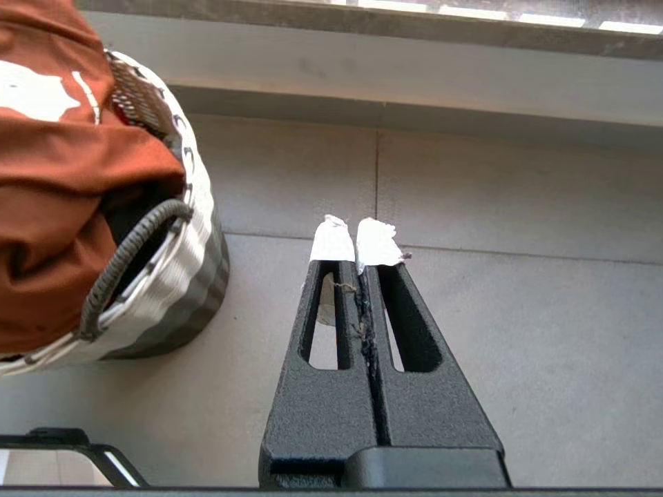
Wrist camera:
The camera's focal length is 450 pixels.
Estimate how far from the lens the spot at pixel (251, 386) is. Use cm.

69.5

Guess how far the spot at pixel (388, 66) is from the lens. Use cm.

72.0

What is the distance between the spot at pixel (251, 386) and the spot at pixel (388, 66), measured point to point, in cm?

54.6

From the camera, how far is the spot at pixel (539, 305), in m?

0.776

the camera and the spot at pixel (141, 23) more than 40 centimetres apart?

Yes.

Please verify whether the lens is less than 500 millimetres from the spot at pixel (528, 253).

No.

